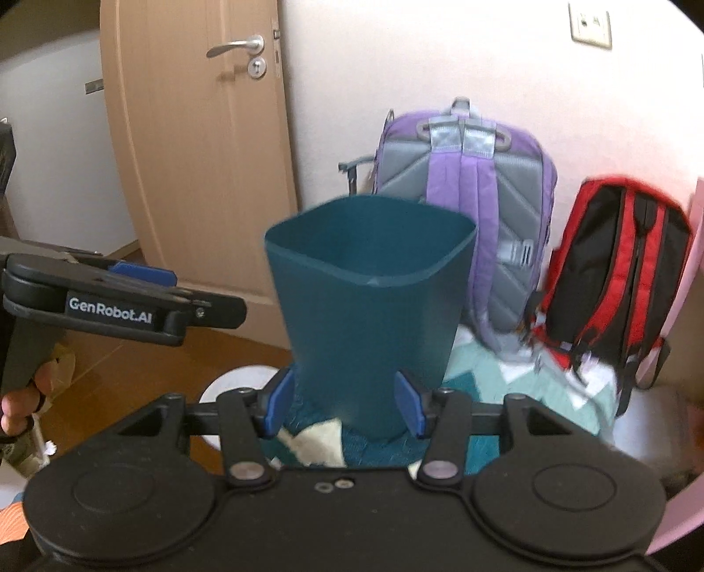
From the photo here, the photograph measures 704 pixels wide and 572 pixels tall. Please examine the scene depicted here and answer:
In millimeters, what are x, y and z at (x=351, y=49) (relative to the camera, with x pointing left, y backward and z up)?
(-11, -600, 572)

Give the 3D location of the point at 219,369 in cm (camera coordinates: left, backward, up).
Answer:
(46.5, -112.0, -26.3)

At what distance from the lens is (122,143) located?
893 millimetres

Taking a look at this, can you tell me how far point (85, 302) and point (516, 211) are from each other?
0.525 meters

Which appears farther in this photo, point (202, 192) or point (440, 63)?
point (202, 192)

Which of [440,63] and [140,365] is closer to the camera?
[440,63]

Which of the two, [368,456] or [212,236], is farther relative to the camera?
[212,236]

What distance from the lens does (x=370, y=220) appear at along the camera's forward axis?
51.1cm

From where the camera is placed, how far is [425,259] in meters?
0.489

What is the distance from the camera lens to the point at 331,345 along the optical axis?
0.376 metres

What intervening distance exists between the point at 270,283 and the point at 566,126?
0.920 metres

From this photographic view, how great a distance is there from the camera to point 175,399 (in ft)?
0.272

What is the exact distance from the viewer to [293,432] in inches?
19.96

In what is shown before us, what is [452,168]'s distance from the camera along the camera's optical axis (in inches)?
18.09

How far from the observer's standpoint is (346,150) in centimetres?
76.7

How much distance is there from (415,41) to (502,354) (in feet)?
2.177

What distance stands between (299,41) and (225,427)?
894mm

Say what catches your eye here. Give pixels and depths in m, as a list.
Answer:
- bin [370, 308]: 0.301 m
